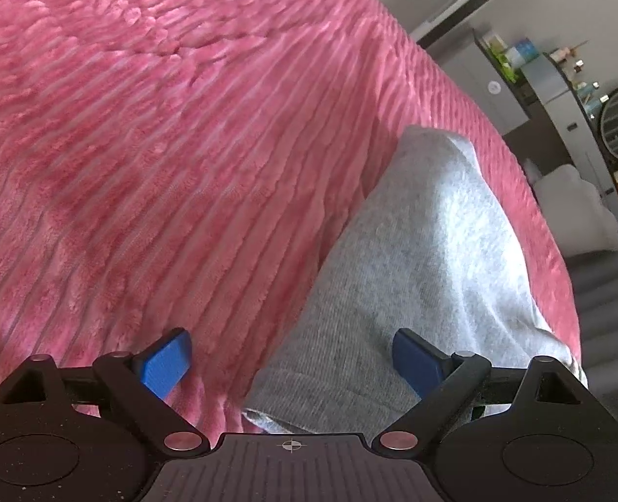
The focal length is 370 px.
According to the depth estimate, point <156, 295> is 145 millimetres from the camera.
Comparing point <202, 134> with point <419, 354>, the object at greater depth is point <202, 134>.
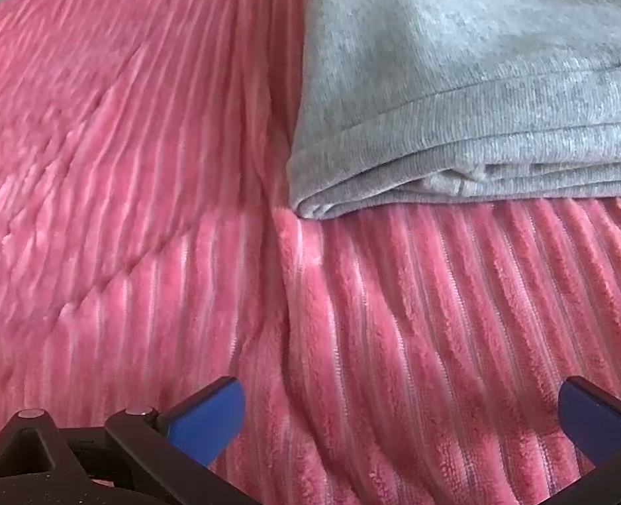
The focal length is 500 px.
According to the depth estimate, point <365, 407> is 147 millimetres from the camera.
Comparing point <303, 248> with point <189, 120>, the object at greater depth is point <189, 120>.
